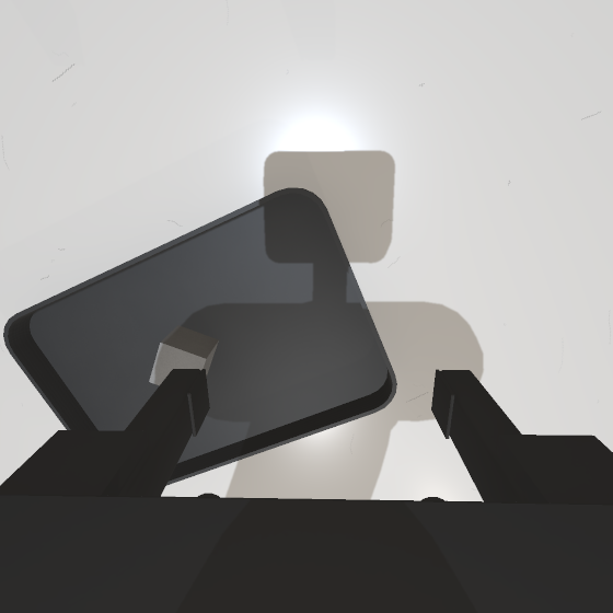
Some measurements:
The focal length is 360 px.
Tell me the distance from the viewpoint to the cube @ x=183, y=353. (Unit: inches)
6.9 in

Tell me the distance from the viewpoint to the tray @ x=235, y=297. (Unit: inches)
7.4 in

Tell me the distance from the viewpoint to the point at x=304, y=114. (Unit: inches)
6.5 in

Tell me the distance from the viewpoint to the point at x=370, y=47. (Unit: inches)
6.1 in

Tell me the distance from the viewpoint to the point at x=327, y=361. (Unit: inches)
7.8 in

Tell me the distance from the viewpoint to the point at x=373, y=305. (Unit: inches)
7.5 in

